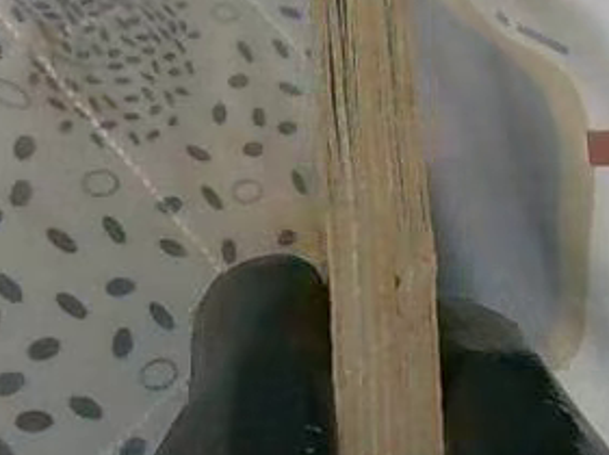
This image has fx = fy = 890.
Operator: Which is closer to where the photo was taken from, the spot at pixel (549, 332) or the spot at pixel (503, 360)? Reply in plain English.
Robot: The spot at pixel (503, 360) is nearer.
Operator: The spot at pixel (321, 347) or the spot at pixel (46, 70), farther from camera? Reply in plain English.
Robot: The more distant is the spot at pixel (46, 70).
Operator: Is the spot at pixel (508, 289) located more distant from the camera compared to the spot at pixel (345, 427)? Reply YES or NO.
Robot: YES
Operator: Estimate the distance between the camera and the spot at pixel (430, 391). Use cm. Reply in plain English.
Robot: Maybe 6.9 cm.
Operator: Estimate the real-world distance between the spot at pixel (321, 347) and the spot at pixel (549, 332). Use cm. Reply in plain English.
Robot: approx 16.2 cm
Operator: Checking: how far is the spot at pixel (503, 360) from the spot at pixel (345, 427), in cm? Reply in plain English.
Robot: ~1.7 cm
